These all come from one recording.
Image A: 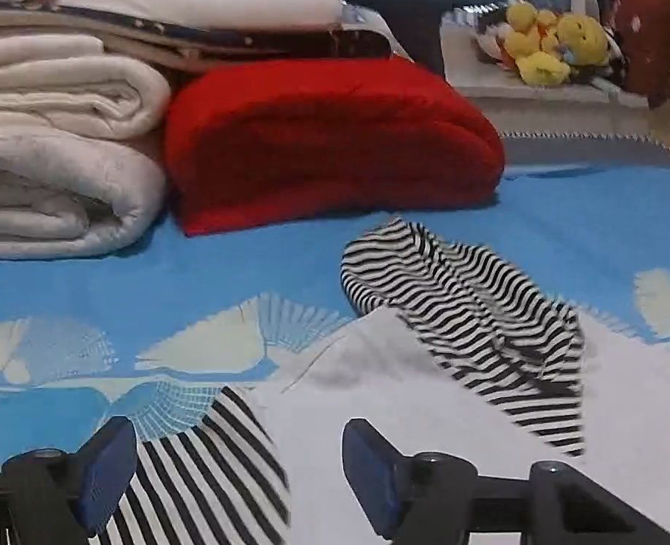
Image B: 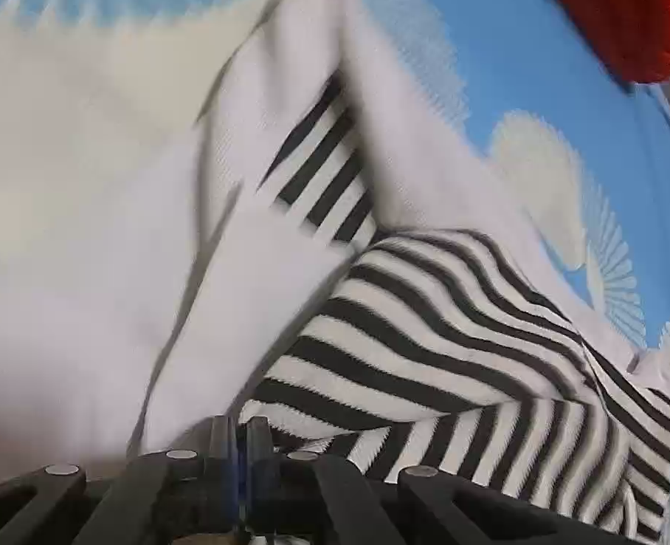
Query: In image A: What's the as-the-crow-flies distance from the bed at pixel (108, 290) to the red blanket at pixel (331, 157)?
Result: 395 millimetres
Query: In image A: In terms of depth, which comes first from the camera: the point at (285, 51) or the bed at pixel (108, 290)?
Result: the bed at pixel (108, 290)
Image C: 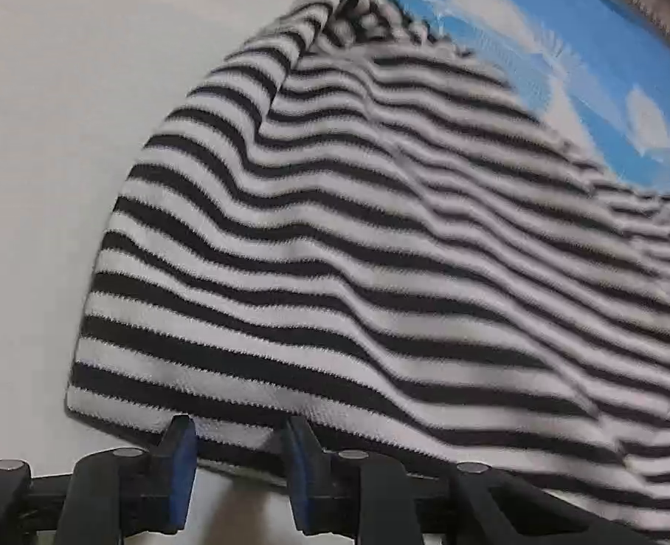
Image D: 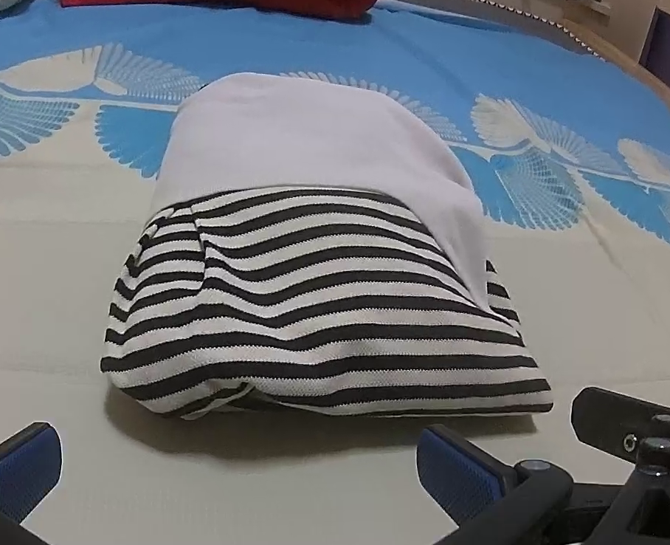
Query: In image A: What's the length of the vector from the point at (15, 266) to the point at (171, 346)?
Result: 385 millimetres
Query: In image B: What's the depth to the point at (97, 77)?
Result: 180 millimetres
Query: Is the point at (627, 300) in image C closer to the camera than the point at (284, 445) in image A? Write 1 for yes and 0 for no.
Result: 1
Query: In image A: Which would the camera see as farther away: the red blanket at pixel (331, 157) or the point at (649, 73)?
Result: the point at (649, 73)
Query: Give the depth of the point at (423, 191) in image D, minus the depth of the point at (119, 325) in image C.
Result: 200 millimetres
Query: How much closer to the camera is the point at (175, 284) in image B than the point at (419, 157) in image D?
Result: 219 millimetres
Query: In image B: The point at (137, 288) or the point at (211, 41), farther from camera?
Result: the point at (211, 41)
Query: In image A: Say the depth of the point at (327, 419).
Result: 475 millimetres
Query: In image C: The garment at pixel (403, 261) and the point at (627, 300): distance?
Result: 131 millimetres
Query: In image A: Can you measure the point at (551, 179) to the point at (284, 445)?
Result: 904 millimetres
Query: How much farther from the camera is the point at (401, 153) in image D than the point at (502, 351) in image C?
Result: 194 millimetres
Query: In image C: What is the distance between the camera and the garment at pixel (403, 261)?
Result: 202 millimetres
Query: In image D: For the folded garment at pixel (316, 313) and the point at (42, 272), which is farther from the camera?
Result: the point at (42, 272)
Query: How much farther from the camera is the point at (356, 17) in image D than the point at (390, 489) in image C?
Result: 877 millimetres
